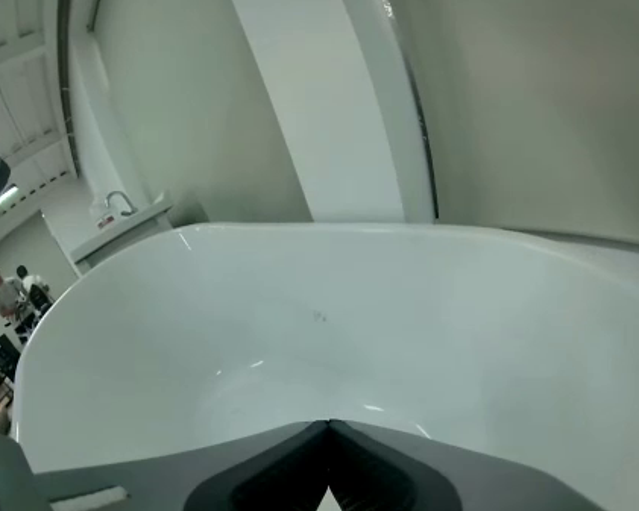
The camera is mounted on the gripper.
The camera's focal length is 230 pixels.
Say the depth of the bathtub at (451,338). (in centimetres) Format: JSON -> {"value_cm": 32.3}
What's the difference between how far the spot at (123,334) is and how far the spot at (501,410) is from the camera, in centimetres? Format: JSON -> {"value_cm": 35.4}
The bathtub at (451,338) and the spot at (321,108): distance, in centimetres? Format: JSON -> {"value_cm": 44.1}
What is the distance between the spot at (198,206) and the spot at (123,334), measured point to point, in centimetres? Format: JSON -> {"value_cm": 73.6}
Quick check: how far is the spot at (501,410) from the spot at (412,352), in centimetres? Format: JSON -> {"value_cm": 19.4}
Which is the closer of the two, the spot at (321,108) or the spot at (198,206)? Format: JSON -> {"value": "spot at (321,108)"}
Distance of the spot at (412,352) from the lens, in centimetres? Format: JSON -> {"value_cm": 38.7}
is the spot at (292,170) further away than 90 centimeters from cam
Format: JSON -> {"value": false}
